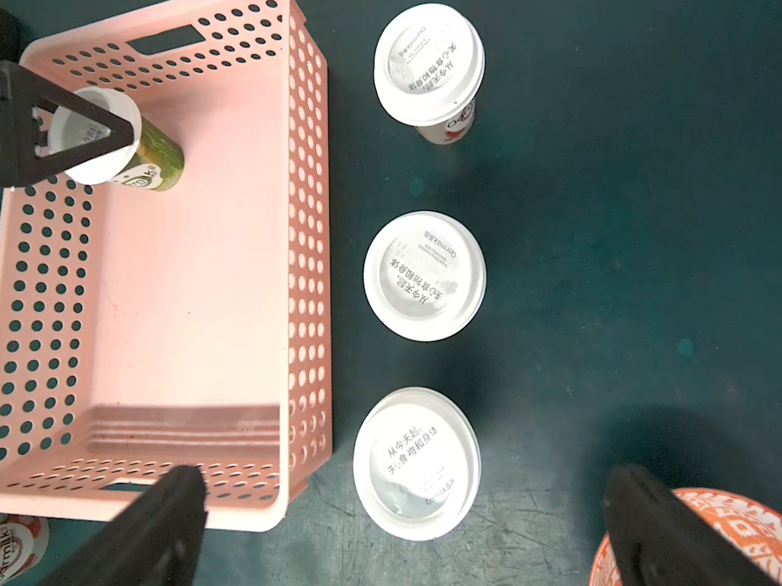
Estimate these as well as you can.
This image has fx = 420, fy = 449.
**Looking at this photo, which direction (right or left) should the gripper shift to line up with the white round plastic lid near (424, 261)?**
Right.

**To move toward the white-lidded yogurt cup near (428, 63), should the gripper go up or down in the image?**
Up.

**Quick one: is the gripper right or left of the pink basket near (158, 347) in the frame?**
Right.

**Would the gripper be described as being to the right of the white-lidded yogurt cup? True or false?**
False.

